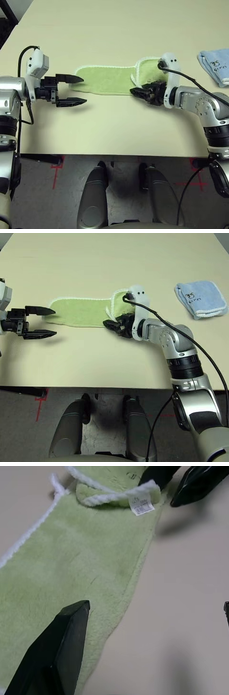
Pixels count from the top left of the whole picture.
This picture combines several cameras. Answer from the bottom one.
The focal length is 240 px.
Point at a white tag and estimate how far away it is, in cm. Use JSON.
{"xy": [142, 507], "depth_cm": 28.6}
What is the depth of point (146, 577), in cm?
22.4
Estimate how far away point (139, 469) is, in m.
0.32
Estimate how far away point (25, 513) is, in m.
0.28
